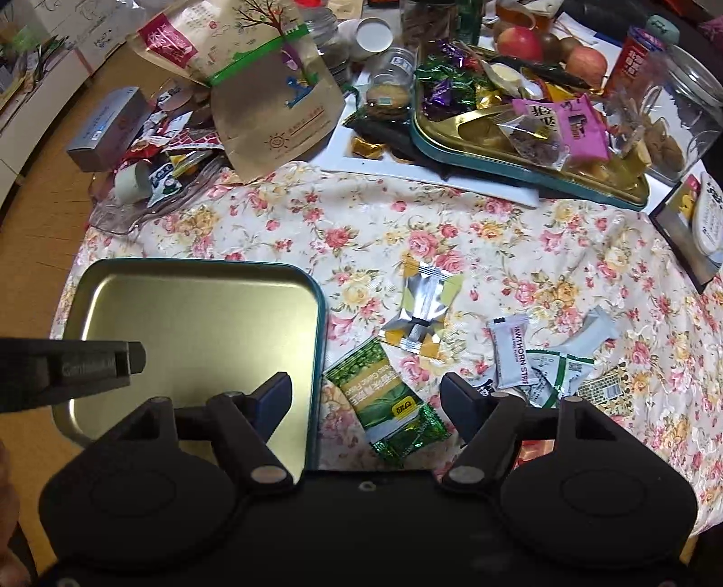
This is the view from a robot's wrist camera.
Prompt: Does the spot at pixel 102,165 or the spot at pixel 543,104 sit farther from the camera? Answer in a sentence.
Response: For the spot at pixel 102,165 versus the spot at pixel 543,104, the deeper object is the spot at pixel 102,165.

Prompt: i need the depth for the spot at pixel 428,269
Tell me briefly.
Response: The depth of the spot at pixel 428,269 is 275 mm.

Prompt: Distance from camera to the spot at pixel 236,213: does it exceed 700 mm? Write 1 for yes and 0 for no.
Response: 0

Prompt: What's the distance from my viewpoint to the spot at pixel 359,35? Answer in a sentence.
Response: The spot at pixel 359,35 has a depth from the camera of 318 mm.

